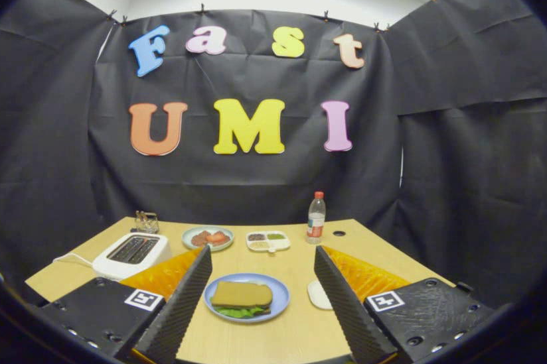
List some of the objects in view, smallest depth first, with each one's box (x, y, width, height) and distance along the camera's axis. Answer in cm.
white toaster: [92, 232, 80, 49]; 33.5 cm
bread slice: [211, 281, 62, 27]; 37.5 cm
blue plate: [204, 273, 86, 50]; 40.5 cm
white plate: [307, 280, 26, 30]; 42.0 cm
white divided tray: [246, 230, 44, 23]; 71.6 cm
plate with meat: [182, 226, 52, 25]; 72.3 cm
plastic bottle: [306, 191, 20, 54]; 73.5 cm
blue letter: [129, 25, 41, 52]; 92.0 cm
orange letter: [129, 102, 59, 54]; 94.1 cm
yellow letter: [272, 27, 33, 31]; 104.7 cm
yellow letter: [214, 99, 71, 55]; 105.6 cm
orange letter: [333, 34, 31, 35]; 109.0 cm

